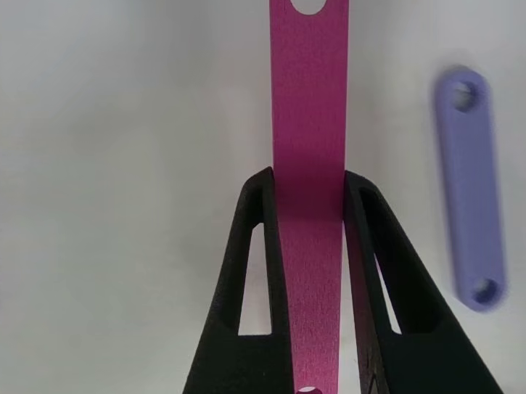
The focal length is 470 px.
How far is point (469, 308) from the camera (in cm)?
17.9
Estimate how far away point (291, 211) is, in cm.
12.2
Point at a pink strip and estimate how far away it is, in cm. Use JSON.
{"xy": [307, 36], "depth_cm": 10.7}
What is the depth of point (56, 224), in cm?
14.4
